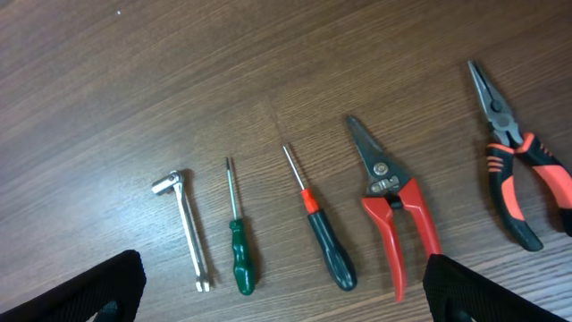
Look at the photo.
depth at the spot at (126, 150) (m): 0.338
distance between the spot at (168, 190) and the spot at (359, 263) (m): 0.212
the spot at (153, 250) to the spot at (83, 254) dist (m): 0.096
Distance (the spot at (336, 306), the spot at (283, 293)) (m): 0.052
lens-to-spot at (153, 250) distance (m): 0.323
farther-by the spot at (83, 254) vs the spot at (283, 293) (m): 0.056
